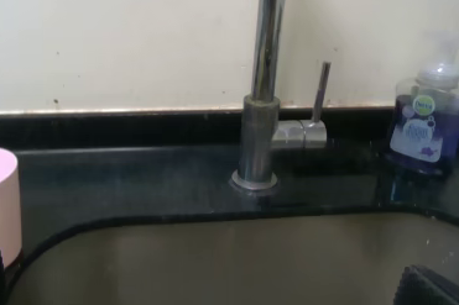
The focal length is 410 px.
<question>Give the lateral move that would center the gripper on the soap bottle.</question>
<answer>25.4 centimetres to the right</answer>
<question>Is the faucet leftward or rightward of the gripper?</question>
<answer>Right</answer>
<question>The soap bottle: still ahead of the fingertips after they advance 14 centimetres in the direction they face?</question>
<answer>Yes</answer>
<question>how far away is the faucet from the camera in this shot</question>
<answer>Approx. 40.8 centimetres</answer>
